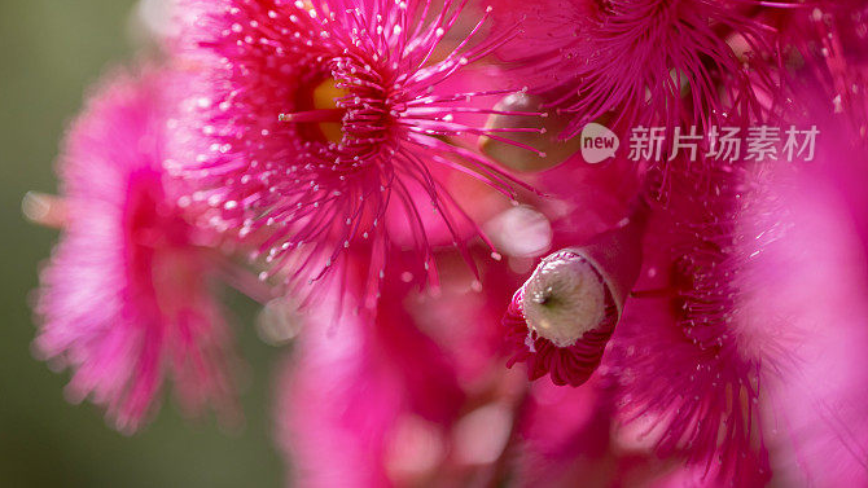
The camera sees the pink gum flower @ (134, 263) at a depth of 158 millimetres.
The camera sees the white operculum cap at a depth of 112 millimetres.
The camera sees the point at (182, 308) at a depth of 163 millimetres.
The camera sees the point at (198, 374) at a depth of 167 millimetres.
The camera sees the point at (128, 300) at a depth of 159 millimetres.
